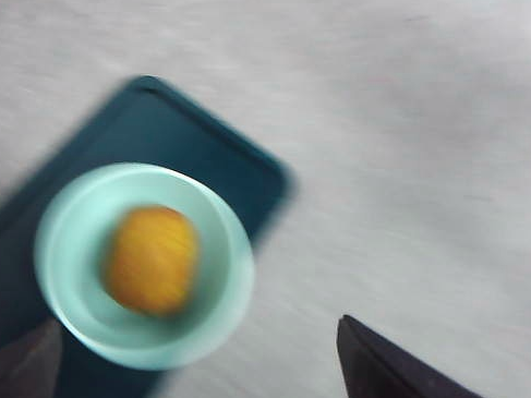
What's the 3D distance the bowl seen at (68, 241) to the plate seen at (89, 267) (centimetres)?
2.9
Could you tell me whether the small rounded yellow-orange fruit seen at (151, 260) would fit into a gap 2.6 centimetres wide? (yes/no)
no
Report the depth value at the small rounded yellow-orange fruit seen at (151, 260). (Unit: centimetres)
30.6
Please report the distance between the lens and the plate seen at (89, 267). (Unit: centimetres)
33.2
